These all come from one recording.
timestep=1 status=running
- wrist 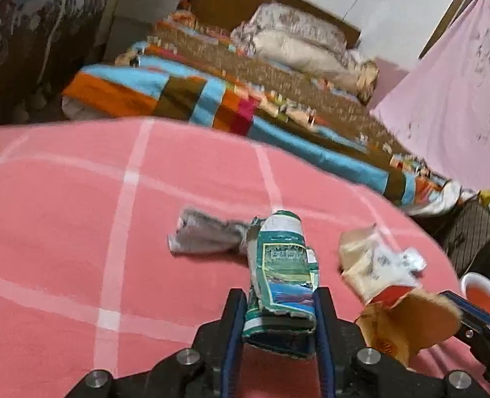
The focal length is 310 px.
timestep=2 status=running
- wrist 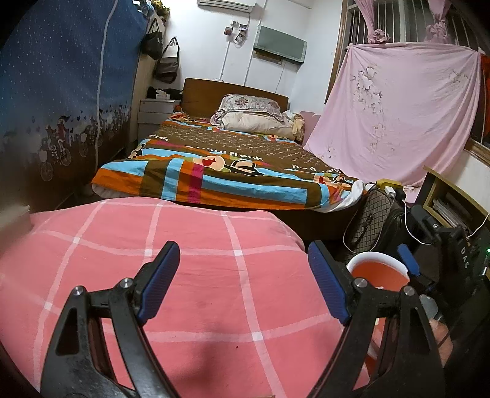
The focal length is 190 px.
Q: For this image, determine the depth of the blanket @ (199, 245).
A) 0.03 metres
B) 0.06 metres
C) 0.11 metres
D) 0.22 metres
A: D
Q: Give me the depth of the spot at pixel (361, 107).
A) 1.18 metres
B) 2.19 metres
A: A
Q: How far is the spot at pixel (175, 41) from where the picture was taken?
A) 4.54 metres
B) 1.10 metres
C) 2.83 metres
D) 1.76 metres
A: D
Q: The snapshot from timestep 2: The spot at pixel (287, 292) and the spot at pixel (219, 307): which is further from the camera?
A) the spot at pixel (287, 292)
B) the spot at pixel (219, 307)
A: A
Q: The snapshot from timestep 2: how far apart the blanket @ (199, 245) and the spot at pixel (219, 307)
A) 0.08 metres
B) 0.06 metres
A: A
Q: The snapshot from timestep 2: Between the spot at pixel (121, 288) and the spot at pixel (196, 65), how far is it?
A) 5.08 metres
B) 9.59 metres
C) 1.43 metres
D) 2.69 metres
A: D
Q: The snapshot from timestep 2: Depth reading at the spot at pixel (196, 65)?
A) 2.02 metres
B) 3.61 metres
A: A
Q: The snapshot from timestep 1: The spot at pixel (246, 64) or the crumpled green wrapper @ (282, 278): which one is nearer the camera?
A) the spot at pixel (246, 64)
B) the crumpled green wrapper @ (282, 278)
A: B
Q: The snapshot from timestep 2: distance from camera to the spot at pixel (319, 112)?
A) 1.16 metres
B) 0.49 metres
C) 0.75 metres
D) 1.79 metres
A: D
